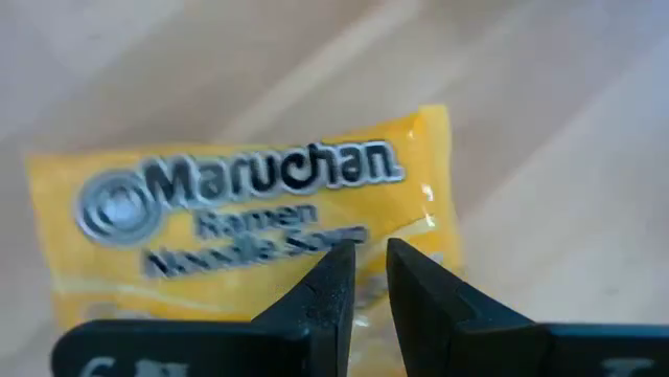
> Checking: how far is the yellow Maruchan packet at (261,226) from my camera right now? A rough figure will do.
It's about 10 cm away.
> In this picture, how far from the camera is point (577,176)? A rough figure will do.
16 cm, roughly.
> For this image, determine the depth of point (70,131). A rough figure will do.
13 cm.
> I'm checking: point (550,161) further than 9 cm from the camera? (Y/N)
Y.
